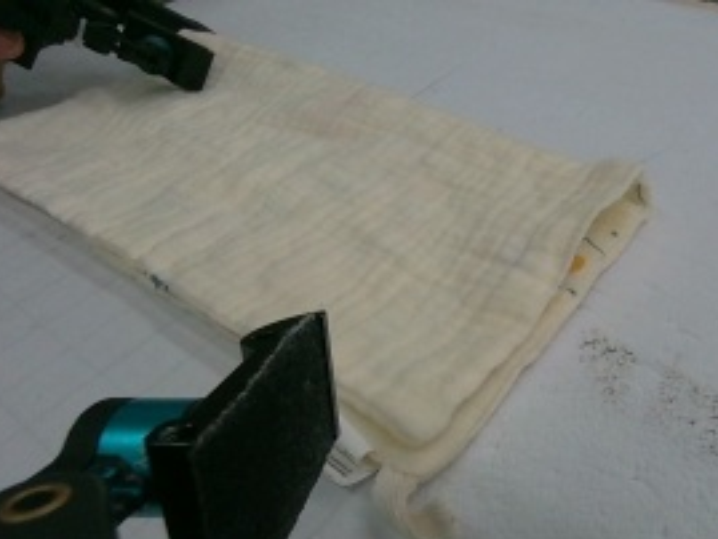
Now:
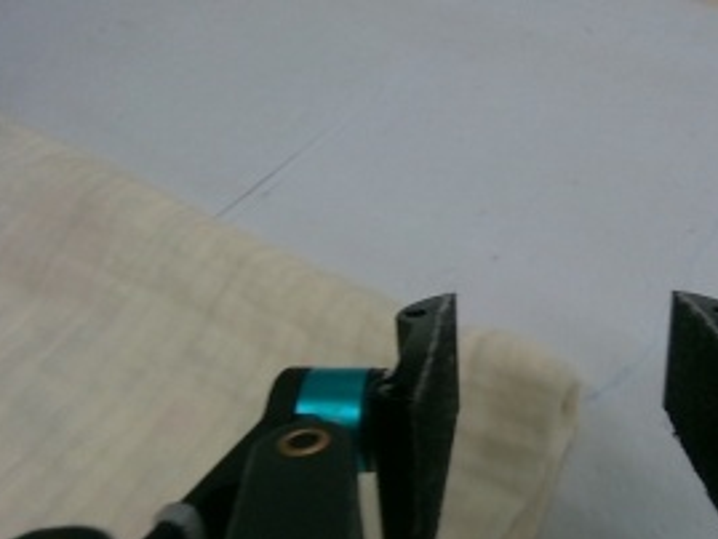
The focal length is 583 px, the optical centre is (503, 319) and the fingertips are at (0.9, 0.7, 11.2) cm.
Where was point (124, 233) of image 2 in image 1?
[382, 108]
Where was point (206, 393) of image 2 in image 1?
[430, 181]
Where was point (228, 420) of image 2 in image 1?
[444, 192]
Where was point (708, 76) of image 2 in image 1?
[698, 41]
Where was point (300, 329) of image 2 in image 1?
[491, 156]
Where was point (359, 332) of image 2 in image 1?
[528, 160]
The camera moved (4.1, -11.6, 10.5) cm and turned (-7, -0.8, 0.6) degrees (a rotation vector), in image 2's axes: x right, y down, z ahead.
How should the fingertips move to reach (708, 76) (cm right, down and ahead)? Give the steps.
Same point in image 1: (698, 41)
Lens distortion: small
Without the rotation = (698, 41) rotated by (7, 0.8, -0.6) degrees = (718, -56)
Shift in y = -56 - 76 = -132 px
Pixels from centre = -56 - 319 = -375 px
Depth = (focal length * move down - pixels from centre * move ahead) / shift = (583 * (-11.6) - (-375) * 10.5) / (-132) = (-6762.8 - (-3937.5)) / (-132) = -2825.3 / (-132) = 21.4 cm
Right of the camera = (x - centre x) * depth / focal length = (708 - 503) * 21.4 / 583 = 7.5 cm
Down from the camera = (y - centre y) * depth / focal length = (76 - 319) * 21.4 / 583 = -8.9 cm
Offset = (right, down, depth) - fingertips = (7.5, -8.9, 21.4) - (0.9, 0.7, 11.2) = (6.6, -9.6, 10.2) cm
Between the fingers? no
